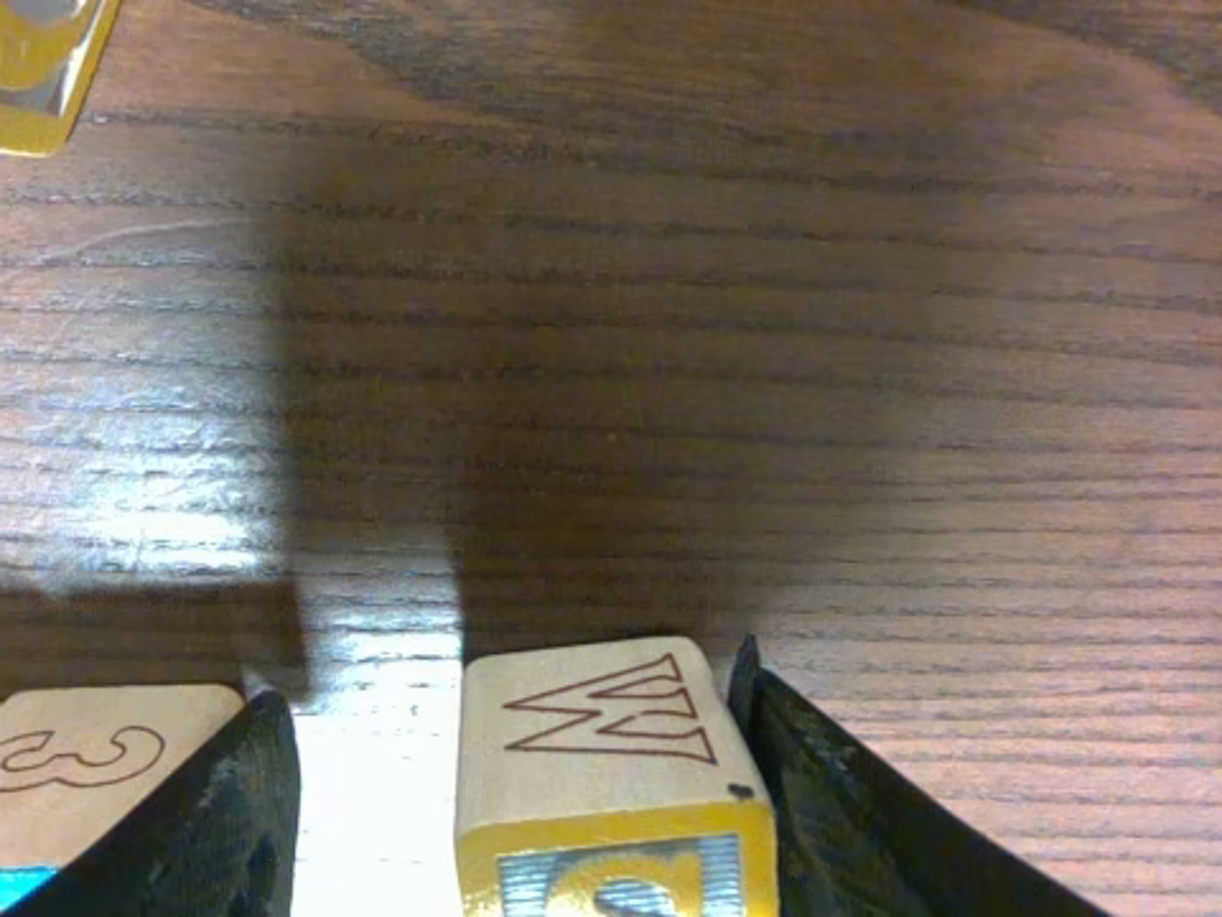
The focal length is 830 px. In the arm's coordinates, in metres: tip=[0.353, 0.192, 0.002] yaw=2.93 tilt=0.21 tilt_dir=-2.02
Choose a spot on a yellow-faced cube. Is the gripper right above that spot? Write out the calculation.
Yellow-faced cube: pixel (609, 762)
Spot straight below the gripper: (494, 758)
Error right in the image ≈ 0.011 m
Error up in the image ≈ 0.007 m
Image right, in the arm's axes = (cos(yaw), sin(yaw)) = (cos(2.93), sin(2.93)) = (-0.978, 0.210)
Image up, in the arm's axes = (-sin(yaw), cos(yaw)) = (-0.210, -0.978)
Move = error right · image right + error up · image up = 0.011 · (-0.978, 0.210) + 0.007 · (-0.210, -0.978) = (-0.012, -0.005) m
New position = tip + move = (0.353, 0.192) + (-0.012, -0.005) = (0.341, 0.187) m
Length of the move = √((-0.012)² + (-0.005)²) = 0.013 m
Lined up (within 0.02 m)? 0.013 < 0.02, so yes
